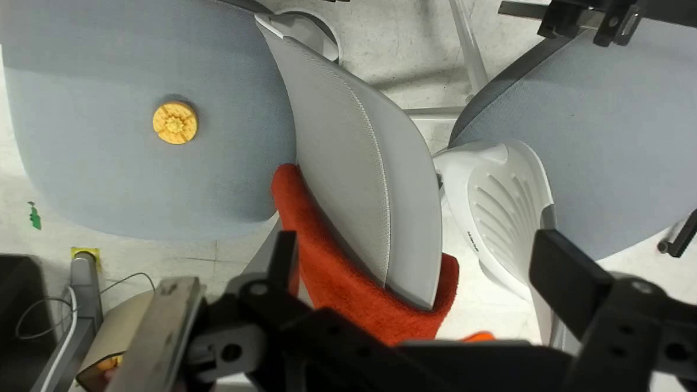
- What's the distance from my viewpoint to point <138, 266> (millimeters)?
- 1422 mm.
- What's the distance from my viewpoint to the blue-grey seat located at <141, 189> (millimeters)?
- 792 mm.
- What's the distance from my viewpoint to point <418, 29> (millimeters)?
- 1173 mm.
